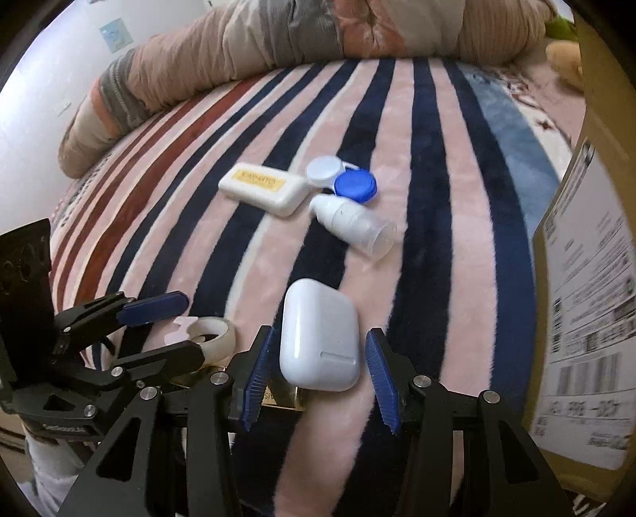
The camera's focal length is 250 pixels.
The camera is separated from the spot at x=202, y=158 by twenty-six centimetres.
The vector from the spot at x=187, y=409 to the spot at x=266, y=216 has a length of fifteen centimetres.
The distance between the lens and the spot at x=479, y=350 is ten centimetres.
